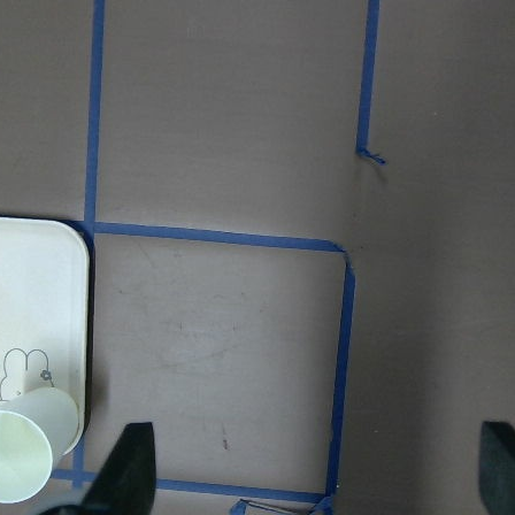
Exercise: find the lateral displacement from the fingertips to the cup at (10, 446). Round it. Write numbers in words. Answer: Left by twenty-six centimetres.
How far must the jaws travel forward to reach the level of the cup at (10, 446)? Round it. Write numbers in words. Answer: Thirty centimetres.
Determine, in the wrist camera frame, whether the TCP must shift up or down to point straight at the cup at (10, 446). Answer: Down.
